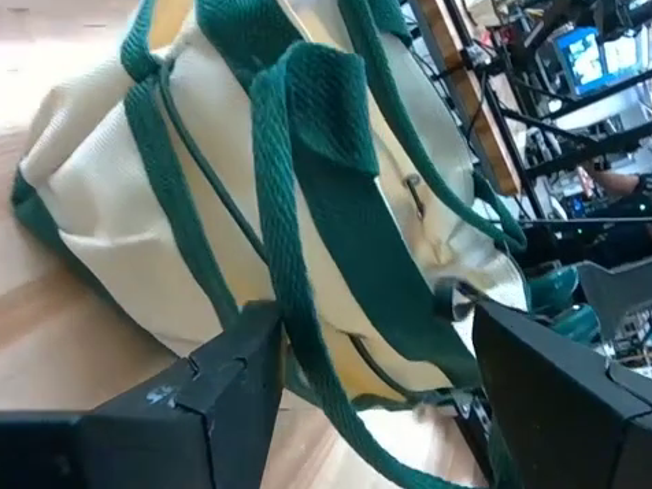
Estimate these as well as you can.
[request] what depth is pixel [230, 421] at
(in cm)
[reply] 6.9 centimetres.
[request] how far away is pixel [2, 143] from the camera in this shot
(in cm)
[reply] 18.6 centimetres.
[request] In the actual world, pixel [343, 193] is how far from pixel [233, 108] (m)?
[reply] 0.040 metres.
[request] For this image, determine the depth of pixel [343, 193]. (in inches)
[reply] 4.2 inches.
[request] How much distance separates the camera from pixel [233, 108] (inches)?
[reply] 4.7 inches.
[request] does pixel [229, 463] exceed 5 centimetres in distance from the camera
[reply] Yes.
